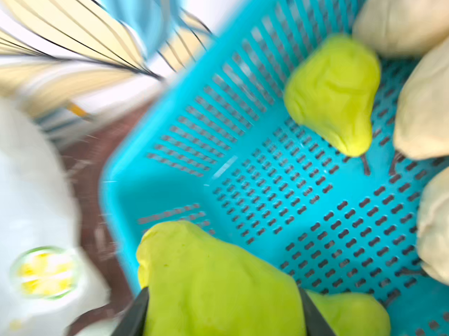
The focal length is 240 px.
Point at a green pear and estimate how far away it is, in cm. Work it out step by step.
Location: (332, 87)
Opposite edges: (301, 64), (371, 111)
Apparent span = sqrt((371 - 301)**2 + (111 - 64)**2) = 84 px
Actual span ~ 6.5 cm
Depth = focal length * actual span / apparent span = 240 * 6.5 / 84 = 18.6 cm
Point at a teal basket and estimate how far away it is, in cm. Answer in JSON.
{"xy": [218, 163], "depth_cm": 27.1}
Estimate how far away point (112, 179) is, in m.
0.21
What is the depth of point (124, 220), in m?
0.20
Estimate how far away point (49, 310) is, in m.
0.29
